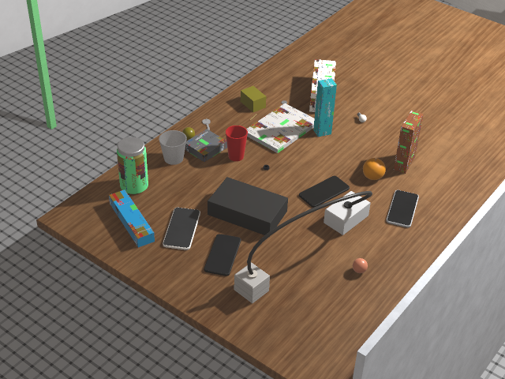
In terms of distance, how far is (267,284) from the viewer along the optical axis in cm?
216.4

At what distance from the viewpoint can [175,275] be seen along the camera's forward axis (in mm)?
2222

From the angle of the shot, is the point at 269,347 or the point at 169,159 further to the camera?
the point at 169,159

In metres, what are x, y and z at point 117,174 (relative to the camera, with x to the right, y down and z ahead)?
(-0.400, -0.046, 2.524)

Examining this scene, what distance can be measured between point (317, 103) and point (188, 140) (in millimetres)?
416

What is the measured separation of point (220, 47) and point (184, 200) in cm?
253.4

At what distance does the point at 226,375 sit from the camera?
10.249 feet

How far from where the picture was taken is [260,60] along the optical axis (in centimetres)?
474.4

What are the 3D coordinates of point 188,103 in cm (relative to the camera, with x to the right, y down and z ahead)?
(-33.0, -44.5, 441.1)

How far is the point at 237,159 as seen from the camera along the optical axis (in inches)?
101.41

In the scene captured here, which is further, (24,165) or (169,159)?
(24,165)

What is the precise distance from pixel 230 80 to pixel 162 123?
0.527 metres

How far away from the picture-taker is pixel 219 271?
7.300ft

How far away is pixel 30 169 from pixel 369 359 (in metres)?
2.600

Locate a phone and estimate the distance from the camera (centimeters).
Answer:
(222, 254), 227.1 centimeters

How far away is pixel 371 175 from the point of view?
2500 mm

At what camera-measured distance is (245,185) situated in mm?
2417

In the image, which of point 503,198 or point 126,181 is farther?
point 126,181
